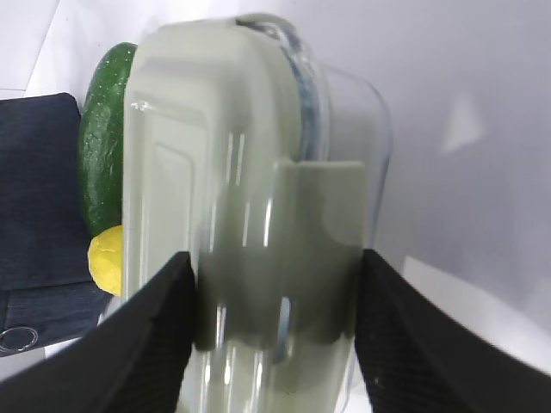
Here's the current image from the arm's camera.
TCP lateral offset to the cucumber (centimeters; positive means right):
-11.1
tool tip to the cucumber along axis (centimeters):
17.6
